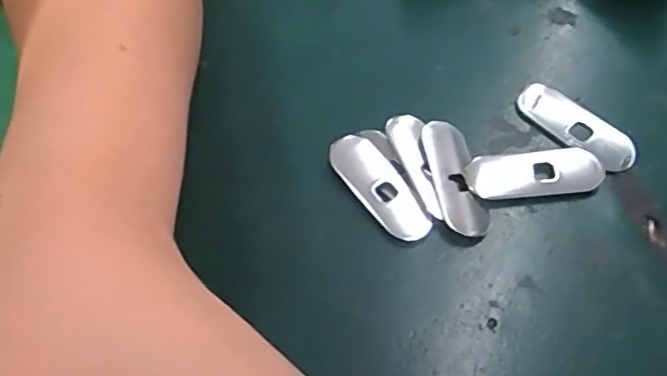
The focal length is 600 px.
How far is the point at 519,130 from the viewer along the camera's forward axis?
0.799 ft

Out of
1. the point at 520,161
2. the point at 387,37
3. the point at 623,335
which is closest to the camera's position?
the point at 623,335

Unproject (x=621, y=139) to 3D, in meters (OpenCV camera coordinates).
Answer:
(0.112, -0.019, 0.233)

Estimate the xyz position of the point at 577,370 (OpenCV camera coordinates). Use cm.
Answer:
(8.0, 5.9, 19.6)

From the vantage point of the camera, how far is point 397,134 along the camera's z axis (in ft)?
0.774

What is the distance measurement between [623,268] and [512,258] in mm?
38

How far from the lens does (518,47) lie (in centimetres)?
26.4

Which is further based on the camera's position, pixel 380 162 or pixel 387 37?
pixel 387 37

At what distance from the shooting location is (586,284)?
20.9 cm

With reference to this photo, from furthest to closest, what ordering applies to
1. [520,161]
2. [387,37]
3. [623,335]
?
[387,37], [520,161], [623,335]

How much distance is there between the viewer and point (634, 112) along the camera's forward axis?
9.45 inches

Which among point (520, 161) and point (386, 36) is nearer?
point (520, 161)

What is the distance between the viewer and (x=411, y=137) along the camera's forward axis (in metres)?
0.236

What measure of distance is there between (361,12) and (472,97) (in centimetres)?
6.9

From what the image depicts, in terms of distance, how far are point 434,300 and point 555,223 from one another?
0.180 ft

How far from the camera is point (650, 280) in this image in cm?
20.8

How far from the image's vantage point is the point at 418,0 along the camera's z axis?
0.928ft

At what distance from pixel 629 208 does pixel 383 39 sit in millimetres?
123

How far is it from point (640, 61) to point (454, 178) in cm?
10.2

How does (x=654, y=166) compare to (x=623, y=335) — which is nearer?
(x=623, y=335)

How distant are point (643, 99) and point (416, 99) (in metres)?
0.091

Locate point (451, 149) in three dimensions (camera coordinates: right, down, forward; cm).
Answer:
(4.7, -1.5, 23.6)

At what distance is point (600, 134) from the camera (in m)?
0.236
